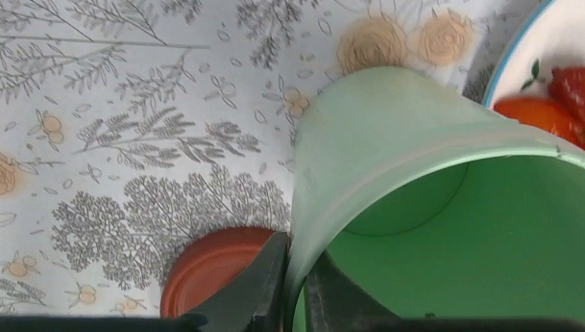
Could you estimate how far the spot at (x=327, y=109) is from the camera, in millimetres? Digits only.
214

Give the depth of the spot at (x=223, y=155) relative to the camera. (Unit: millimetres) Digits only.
255

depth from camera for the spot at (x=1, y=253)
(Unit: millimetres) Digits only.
271

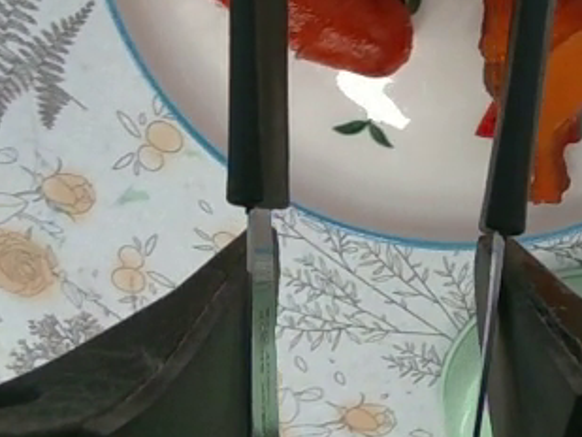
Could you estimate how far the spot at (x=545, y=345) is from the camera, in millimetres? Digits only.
86

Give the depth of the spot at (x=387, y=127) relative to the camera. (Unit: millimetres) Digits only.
253

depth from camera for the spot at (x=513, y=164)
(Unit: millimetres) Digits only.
118

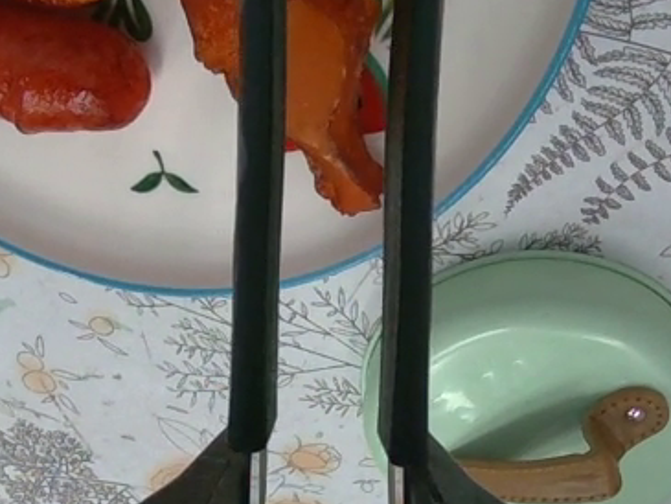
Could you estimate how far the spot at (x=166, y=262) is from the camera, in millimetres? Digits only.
230

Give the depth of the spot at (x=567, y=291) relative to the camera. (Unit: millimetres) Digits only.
219

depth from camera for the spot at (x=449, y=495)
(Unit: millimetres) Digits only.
95

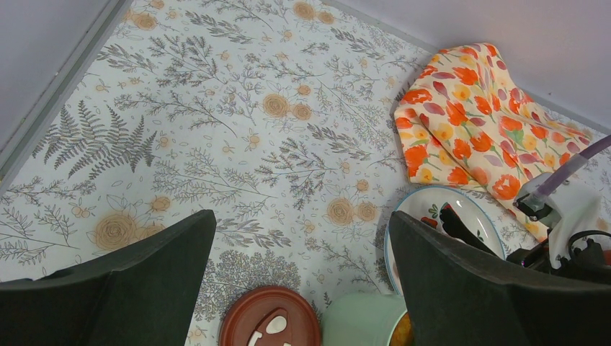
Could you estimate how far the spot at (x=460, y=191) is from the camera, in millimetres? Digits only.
508

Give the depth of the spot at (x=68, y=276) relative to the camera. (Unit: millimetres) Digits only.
70

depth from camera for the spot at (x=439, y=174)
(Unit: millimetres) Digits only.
487

